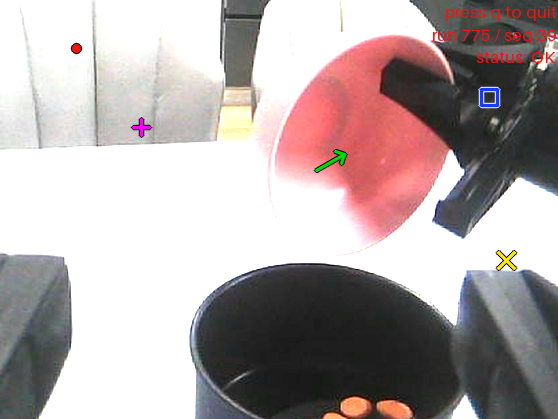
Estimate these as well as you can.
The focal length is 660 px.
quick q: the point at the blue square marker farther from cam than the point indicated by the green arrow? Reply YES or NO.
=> NO
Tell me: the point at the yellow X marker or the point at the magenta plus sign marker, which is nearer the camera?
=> The point at the yellow X marker is closest.
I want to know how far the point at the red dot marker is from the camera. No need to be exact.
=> The point at the red dot marker sits about 1.30 m away.
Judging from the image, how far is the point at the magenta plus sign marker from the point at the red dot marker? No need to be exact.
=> My estimate is 0.20 m.
